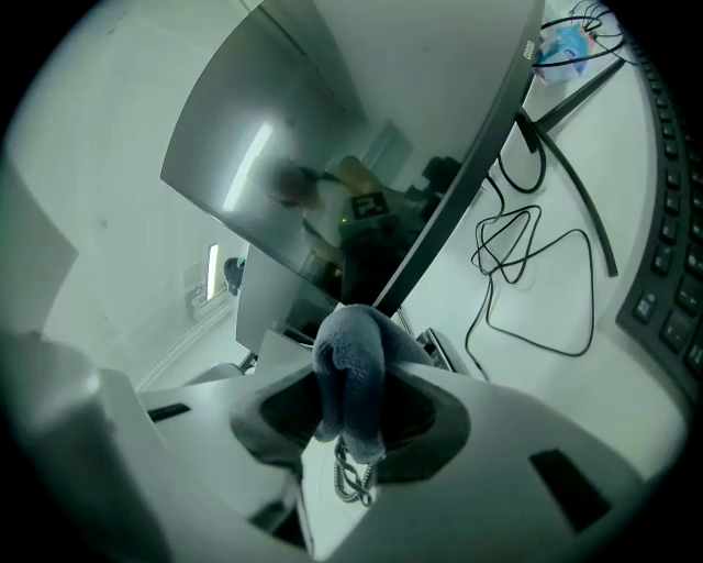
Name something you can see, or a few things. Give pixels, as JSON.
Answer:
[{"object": "cloth", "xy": [349, 372]}]

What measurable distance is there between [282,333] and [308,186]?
1.443 ft

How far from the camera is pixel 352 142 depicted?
0.313ft

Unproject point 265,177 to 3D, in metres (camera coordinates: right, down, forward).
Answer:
(-0.069, -0.082, 0.114)

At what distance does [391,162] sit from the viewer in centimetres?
9.6

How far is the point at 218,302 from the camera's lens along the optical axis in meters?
3.296

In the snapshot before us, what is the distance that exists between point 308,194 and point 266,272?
0.488m

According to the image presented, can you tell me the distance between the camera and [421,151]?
0.089 meters

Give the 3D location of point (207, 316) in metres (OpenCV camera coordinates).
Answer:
(-3.188, 0.841, 2.965)

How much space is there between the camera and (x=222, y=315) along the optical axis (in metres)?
3.293

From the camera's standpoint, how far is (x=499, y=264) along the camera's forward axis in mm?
156

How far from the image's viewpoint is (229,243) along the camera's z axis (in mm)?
2964

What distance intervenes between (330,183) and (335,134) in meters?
0.036

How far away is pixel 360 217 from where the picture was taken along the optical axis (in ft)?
0.369

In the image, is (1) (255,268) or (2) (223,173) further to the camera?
(1) (255,268)

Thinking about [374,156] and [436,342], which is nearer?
[374,156]

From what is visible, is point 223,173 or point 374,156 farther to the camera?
point 223,173

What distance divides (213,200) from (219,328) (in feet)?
14.366
